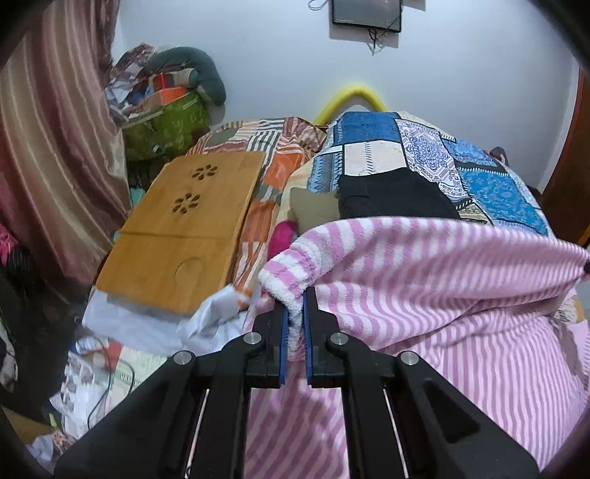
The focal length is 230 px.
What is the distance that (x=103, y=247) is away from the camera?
0.947m

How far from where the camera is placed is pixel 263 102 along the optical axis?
128.5 centimetres

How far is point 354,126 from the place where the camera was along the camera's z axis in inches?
25.44

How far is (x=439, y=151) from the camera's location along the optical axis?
20.29 inches

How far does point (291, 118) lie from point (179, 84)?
82.3cm

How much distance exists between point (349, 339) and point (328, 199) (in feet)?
1.135

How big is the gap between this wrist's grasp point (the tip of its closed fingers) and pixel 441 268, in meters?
0.115

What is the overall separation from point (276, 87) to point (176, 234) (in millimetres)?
1214

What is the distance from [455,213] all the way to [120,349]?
74.4 centimetres

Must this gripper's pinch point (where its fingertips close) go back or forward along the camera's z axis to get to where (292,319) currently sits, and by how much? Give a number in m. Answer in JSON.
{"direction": "back", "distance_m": 0.028}

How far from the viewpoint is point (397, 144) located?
0.540 metres

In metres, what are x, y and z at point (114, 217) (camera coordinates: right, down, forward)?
(-1.112, -0.122, 1.059)

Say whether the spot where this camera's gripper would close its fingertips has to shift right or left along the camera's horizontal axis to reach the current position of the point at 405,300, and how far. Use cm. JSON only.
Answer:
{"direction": "right", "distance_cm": 8.5}

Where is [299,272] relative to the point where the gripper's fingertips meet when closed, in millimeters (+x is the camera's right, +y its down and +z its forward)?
(2, -17, -14)

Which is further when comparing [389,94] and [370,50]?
[389,94]

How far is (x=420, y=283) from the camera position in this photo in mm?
152

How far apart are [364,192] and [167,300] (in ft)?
1.294

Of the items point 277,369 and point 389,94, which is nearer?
point 277,369

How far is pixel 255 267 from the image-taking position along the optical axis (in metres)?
0.437

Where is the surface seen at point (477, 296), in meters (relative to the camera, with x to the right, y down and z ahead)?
(0.164, 0.053, 0.151)

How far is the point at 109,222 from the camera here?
1.012 m

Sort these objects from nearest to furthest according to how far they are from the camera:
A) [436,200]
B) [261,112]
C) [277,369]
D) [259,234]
1. [277,369]
2. [436,200]
3. [259,234]
4. [261,112]

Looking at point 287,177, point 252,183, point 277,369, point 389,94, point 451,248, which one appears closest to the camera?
point 277,369

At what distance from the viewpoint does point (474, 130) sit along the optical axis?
113.8 cm

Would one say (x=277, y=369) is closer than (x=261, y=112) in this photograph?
Yes

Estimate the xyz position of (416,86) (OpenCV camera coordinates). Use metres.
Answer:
(0.763, -0.959, 1.044)
